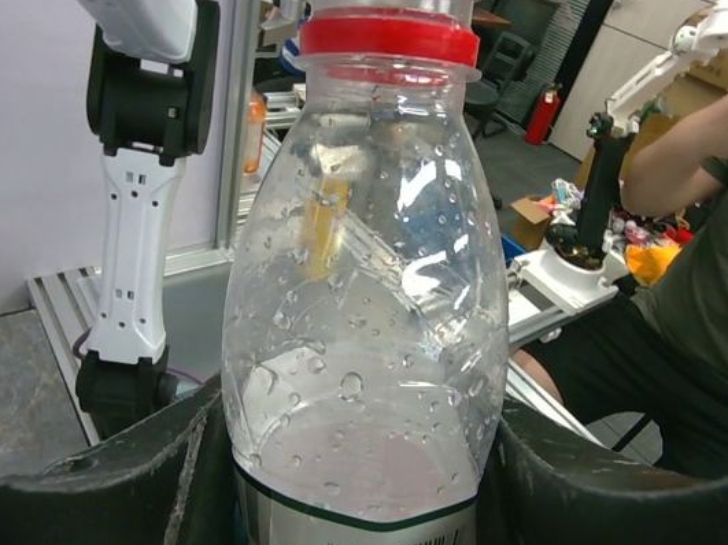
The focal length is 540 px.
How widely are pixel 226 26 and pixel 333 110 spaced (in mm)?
683

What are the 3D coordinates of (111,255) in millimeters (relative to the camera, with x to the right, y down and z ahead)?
(-218, -15, 459)

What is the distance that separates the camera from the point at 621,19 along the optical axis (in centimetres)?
351.8

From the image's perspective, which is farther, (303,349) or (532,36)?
(532,36)

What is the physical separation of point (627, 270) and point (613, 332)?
1178 mm

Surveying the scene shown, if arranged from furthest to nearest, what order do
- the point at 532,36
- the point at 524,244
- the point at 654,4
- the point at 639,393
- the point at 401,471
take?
the point at 532,36 → the point at 654,4 → the point at 524,244 → the point at 639,393 → the point at 401,471

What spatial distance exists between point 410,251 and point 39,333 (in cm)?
74.2

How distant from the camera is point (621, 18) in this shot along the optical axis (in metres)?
3.52

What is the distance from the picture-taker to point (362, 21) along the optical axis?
82 millimetres

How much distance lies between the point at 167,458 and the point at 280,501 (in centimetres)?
1.9

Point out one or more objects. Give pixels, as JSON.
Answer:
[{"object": "clear bottle", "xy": [362, 343]}]

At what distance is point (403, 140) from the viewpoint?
0.09 meters

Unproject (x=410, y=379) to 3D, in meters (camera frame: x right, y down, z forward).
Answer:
(0.007, 0.016, 0.081)

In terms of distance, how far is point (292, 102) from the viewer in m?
1.45

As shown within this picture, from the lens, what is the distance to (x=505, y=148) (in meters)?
3.72

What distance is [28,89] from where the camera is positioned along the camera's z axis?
24.06 inches

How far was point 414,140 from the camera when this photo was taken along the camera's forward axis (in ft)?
0.28

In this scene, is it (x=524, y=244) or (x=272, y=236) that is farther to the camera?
(x=524, y=244)
